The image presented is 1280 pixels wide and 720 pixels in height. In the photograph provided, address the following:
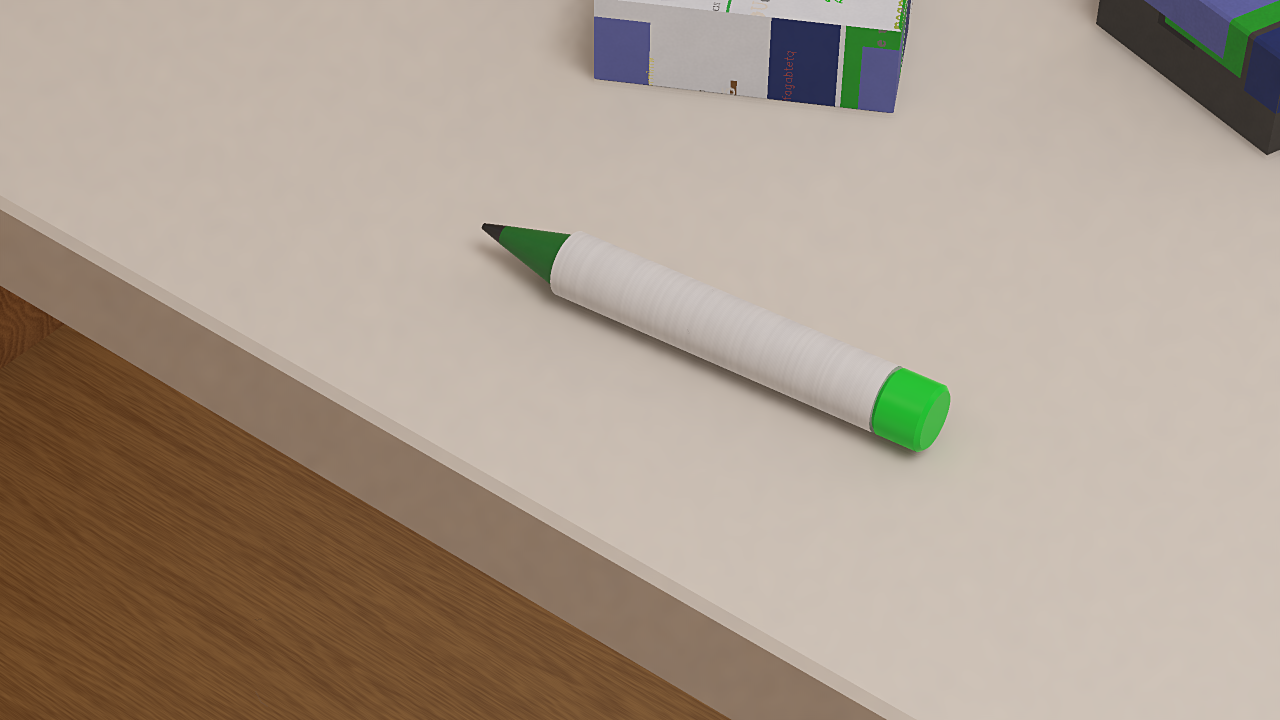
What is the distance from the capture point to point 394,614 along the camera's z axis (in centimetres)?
145.1

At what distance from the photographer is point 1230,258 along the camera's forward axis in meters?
0.625

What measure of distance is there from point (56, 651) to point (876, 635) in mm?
961

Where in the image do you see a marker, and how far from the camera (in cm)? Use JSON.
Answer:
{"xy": [735, 334], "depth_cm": 58.4}

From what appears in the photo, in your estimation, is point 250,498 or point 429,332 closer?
point 429,332

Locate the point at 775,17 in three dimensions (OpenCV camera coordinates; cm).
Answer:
(3.2, -8.1, 65.1)

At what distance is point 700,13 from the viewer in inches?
25.73

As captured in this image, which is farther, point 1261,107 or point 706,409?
point 1261,107

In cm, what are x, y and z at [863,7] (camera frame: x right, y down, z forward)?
(5.3, -8.3, 65.3)

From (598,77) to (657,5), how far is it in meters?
0.027

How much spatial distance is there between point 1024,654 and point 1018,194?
0.144 metres

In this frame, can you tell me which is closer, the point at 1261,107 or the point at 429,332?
the point at 429,332

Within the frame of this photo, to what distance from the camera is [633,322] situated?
597mm

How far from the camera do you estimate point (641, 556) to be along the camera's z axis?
554 mm

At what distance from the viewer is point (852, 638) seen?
21.18 inches

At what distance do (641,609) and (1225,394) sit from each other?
0.448 ft

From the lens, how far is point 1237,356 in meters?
0.601

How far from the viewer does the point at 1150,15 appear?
2.203ft
